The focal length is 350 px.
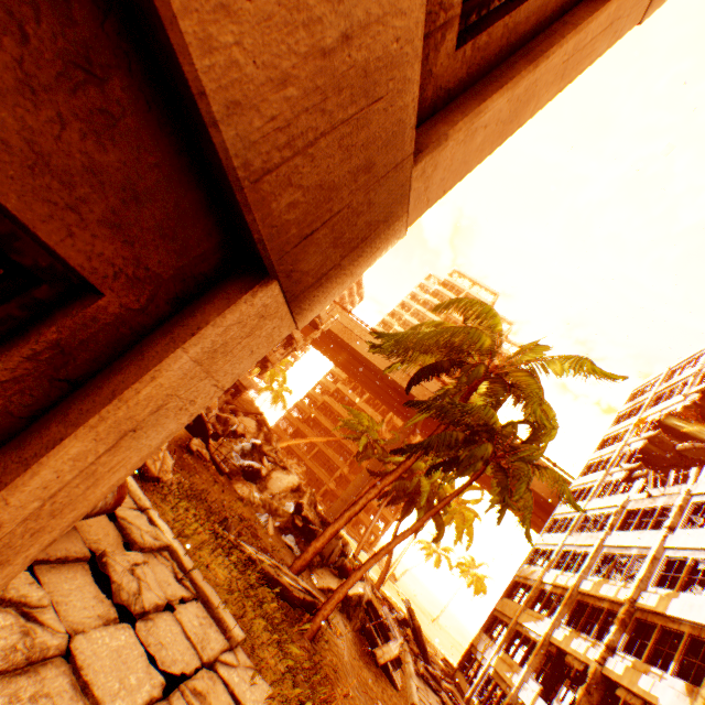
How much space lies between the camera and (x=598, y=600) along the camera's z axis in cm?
1736

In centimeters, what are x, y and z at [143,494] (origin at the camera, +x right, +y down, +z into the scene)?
(-373, 253, 629)

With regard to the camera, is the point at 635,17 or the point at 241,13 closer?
the point at 241,13

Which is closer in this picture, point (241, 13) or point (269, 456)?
point (241, 13)

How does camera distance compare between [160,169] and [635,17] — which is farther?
[635,17]

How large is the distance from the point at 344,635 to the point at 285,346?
83.0ft

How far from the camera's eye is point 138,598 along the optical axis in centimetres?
408

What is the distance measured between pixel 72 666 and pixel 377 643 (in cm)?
1407

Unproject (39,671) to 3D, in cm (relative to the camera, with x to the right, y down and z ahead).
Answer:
(-240, 244, 270)

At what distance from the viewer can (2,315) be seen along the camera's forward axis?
2.55 ft

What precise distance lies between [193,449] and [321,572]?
7.34m

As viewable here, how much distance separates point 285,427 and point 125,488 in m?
59.0

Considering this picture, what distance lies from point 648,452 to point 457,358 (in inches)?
901

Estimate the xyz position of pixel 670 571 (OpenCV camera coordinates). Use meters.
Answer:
(13.97, 9.61, 15.49)

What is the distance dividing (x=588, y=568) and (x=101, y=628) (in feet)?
80.9

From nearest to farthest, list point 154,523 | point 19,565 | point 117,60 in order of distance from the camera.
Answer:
point 117,60, point 19,565, point 154,523

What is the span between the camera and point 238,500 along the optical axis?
14.7 meters

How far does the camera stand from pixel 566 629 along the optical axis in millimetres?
17984

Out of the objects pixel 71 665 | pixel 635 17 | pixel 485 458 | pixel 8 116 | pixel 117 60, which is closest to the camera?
pixel 8 116

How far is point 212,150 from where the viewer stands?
75 centimetres

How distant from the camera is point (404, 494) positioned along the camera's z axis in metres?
30.5

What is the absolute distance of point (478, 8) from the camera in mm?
1329

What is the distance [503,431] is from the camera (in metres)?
10.6
